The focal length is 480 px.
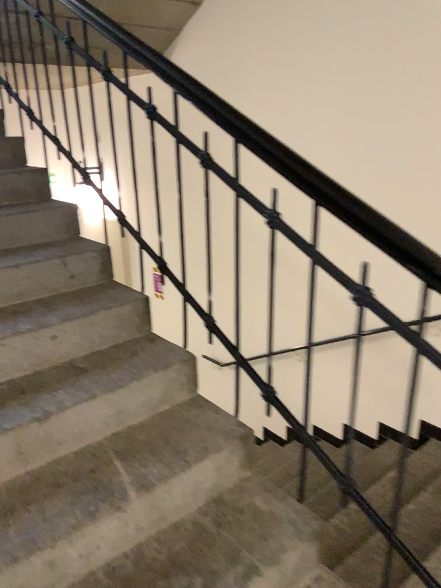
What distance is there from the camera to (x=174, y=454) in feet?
4.74

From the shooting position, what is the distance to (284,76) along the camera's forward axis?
11.6 ft

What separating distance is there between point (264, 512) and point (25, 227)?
155 centimetres

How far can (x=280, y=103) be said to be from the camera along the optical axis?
361cm

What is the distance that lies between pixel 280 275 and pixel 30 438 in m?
2.63

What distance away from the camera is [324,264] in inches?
49.1

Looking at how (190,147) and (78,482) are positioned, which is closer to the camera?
(78,482)

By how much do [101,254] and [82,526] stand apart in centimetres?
117

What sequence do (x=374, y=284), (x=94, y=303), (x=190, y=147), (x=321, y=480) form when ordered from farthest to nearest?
(x=374, y=284) > (x=321, y=480) > (x=94, y=303) > (x=190, y=147)

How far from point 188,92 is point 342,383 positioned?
2.83 m

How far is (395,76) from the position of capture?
9.45ft

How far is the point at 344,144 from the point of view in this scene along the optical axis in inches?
128

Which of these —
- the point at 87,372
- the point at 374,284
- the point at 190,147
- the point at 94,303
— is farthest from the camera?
the point at 374,284

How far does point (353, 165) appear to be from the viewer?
3.24 metres

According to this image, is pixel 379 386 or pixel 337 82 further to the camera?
pixel 379 386

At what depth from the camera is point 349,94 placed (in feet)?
10.3

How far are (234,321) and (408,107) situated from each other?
197 cm

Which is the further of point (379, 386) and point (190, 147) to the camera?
point (379, 386)

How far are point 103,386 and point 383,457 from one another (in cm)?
245

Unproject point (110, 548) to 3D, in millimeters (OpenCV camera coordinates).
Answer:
(-288, 689, 1277)

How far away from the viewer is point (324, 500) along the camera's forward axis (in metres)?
2.77

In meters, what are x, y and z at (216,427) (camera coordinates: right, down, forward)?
(-0.01, 0.45, 1.55)

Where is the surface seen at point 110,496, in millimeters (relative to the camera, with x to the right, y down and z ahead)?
(-293, 560, 1301)
